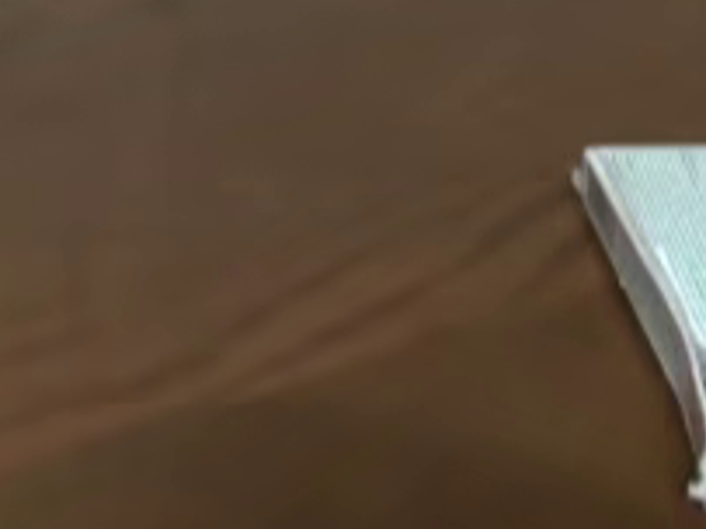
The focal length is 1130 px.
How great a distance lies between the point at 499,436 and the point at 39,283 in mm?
166

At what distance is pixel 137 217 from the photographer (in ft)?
1.34

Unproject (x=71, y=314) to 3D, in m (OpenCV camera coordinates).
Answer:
(-0.094, 0.017, 0.372)

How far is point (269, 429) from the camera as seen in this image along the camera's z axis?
327 mm

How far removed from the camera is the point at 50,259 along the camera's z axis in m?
0.40

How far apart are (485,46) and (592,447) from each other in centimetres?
21.0

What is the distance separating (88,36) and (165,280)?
0.19 meters

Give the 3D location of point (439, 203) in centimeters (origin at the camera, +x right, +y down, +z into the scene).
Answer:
(2.9, -2.2, 39.8)

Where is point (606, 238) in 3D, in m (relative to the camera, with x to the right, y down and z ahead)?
(0.076, -0.009, 0.361)

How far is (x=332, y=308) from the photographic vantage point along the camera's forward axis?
364 mm

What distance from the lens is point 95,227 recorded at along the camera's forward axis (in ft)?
1.33

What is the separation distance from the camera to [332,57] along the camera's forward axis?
18.96 inches

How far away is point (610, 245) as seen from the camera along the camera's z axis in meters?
0.36

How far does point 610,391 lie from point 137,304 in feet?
0.49

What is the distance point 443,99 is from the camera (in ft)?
1.47

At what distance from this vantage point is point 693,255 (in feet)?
1.07
